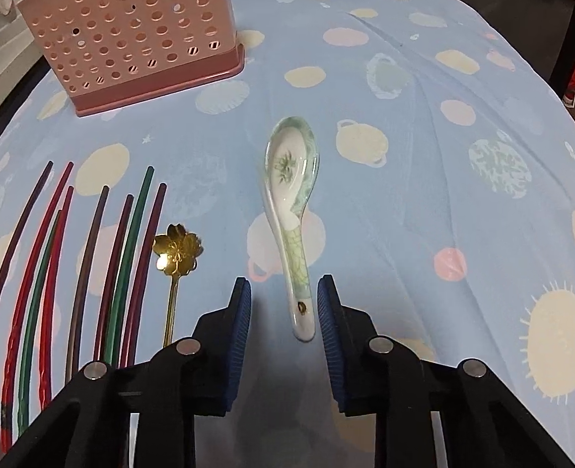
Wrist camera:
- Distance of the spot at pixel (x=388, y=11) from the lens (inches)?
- 11 in.
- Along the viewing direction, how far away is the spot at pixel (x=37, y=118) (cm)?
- 27 cm.
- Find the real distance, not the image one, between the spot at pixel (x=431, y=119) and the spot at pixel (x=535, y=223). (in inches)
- 4 in.
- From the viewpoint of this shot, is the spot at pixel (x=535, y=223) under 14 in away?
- Yes.
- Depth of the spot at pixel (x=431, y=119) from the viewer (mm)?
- 194 mm.
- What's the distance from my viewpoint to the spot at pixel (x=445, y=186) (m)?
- 0.17 m.
